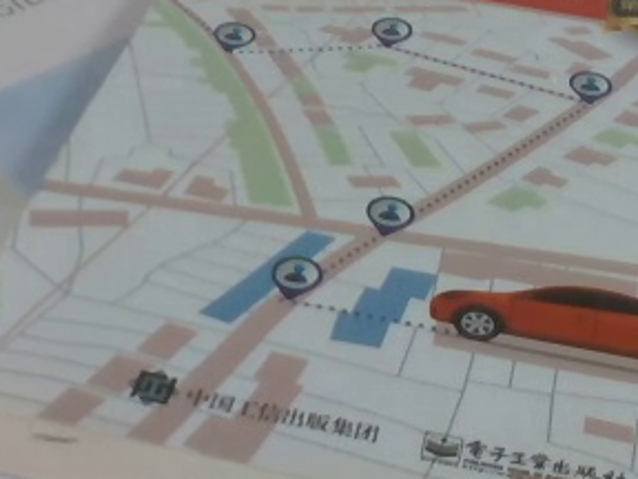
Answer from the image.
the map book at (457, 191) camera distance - 0.319 meters
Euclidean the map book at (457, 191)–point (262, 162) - 0.048 meters
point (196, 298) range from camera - 0.290 meters
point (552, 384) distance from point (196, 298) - 0.078 meters
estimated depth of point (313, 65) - 0.363 meters
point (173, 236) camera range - 0.306 meters
